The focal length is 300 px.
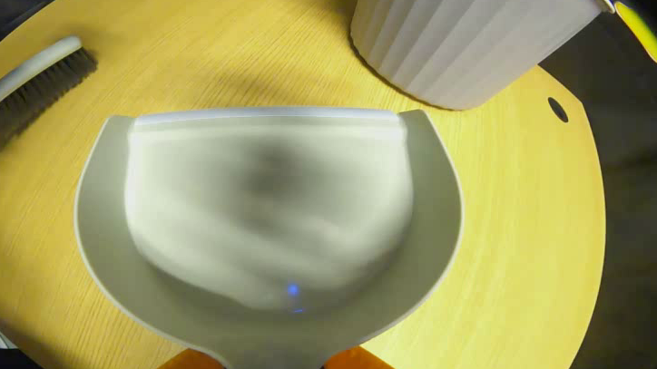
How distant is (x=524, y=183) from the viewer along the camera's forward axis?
0.263 m

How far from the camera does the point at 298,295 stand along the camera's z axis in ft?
0.493

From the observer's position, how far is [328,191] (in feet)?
0.566

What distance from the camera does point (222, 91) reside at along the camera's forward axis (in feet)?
0.724

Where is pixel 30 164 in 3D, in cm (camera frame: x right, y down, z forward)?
(-26.9, -3.0, 15.9)

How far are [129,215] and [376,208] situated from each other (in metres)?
0.152

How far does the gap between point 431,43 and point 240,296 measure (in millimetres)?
237

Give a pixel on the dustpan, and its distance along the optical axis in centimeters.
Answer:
(269,208), 16.5 centimeters

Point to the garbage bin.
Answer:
[463,7]

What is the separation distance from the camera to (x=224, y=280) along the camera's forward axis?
146 mm

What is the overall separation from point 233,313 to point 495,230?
0.230 m

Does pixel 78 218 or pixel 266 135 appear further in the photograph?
pixel 266 135

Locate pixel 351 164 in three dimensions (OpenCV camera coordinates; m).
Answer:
(0.014, -0.014, 0.178)

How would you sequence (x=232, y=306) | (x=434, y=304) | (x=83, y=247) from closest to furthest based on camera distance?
(x=83, y=247) → (x=232, y=306) → (x=434, y=304)

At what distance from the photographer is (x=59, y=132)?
0.175 m

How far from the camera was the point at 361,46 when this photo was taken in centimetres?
25.0

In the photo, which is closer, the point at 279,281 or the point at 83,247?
the point at 83,247

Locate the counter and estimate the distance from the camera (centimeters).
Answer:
[509, 234], 23.7 centimeters

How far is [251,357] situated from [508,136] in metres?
0.331

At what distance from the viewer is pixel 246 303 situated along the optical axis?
0.143 m
